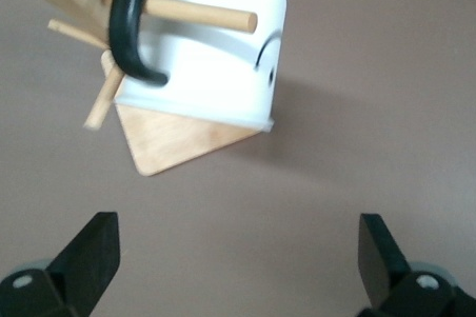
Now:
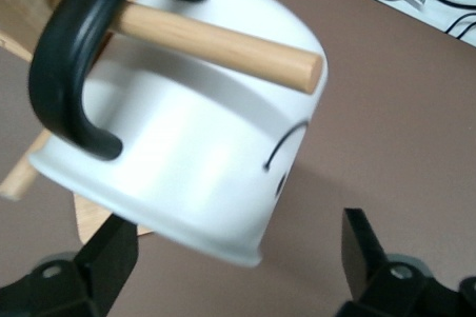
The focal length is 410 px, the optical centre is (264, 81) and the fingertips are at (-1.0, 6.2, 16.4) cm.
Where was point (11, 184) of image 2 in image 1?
[94, 116]
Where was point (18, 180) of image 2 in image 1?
[99, 112]
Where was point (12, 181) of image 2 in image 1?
[95, 113]
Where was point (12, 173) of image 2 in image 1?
[93, 108]
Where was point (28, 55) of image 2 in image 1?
[89, 35]
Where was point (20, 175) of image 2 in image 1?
[99, 108]
